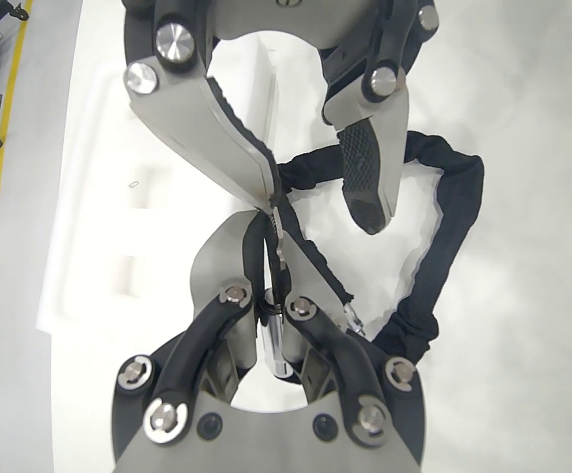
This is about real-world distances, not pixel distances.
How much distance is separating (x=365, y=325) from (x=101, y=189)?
0.947 ft

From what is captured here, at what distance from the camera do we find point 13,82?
4.872 feet

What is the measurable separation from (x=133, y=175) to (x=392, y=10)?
0.26 m

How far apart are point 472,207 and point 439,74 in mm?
131

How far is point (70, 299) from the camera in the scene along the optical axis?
0.822 feet

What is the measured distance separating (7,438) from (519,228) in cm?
203.9

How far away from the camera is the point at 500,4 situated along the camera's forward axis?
237mm

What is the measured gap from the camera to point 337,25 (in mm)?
90

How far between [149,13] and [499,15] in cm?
32.3

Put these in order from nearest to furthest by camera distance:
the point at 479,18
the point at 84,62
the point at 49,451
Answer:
the point at 479,18 → the point at 84,62 → the point at 49,451

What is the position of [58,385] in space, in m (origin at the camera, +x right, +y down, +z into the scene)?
(-0.266, 0.175, 0.285)

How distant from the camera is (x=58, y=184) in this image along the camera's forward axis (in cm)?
122.5

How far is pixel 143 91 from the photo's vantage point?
0.221 feet

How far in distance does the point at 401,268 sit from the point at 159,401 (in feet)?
0.66

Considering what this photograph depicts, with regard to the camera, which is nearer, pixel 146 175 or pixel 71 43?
pixel 146 175

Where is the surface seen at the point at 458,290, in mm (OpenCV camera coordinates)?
(132, 41, 208)

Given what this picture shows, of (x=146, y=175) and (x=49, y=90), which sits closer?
(x=146, y=175)

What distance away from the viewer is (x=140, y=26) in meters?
0.07

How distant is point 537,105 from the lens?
0.22 metres

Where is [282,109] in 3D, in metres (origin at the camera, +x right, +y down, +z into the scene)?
(-0.003, -0.128, 0.271)

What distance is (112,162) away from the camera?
269 millimetres

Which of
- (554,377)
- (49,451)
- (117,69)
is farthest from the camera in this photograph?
(49,451)

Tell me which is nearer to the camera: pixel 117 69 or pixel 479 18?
pixel 479 18
